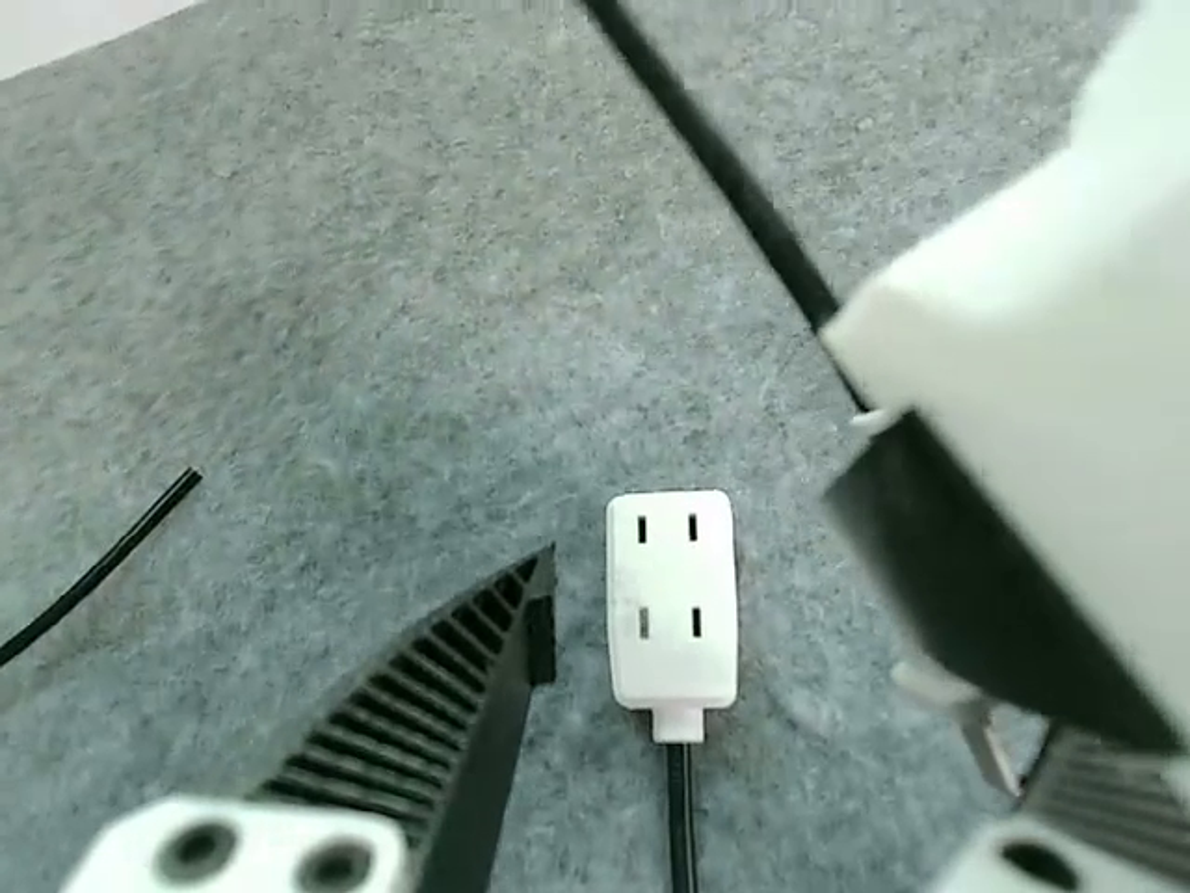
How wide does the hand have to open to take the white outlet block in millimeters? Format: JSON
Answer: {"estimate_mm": 29}
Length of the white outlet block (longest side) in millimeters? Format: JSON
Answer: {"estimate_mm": 56}
